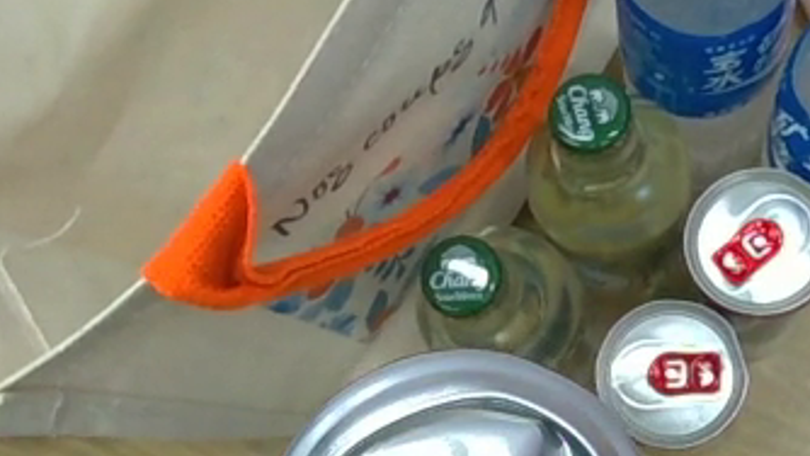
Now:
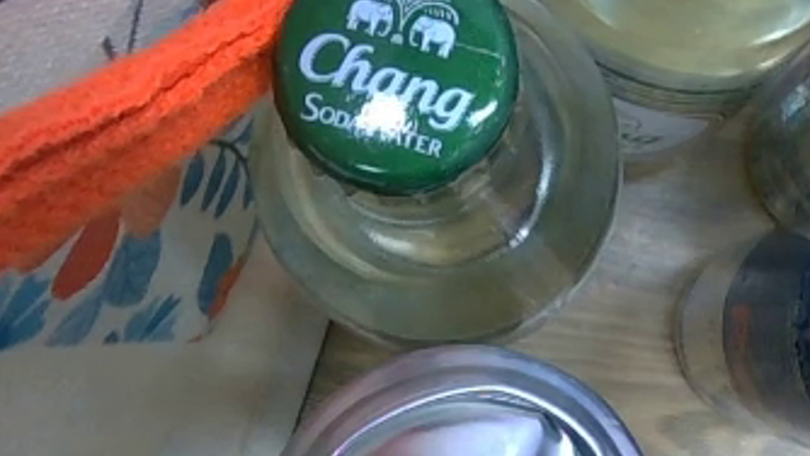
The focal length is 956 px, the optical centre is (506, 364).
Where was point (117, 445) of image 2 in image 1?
[313, 382]
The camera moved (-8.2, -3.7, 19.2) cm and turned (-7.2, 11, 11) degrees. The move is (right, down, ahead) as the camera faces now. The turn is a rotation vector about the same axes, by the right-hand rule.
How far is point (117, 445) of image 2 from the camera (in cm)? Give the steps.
Match in image 1: (313, 382)
Lens distortion: small
Without the rotation = (313, 382) rotated by (7.2, -11, -11) degrees = (107, 317)
Shift in y = 317 - 445 = -128 px
Pixels from centre = 317 - 364 = -47 px
Depth = (focal length * move down - pixels from centre * move ahead) / shift = (956 * (-3.7) - (-47) * 19.2) / (-128) = (-3537.2 - (-902.4)) / (-128) = -2634.8 / (-128) = 20.6 cm
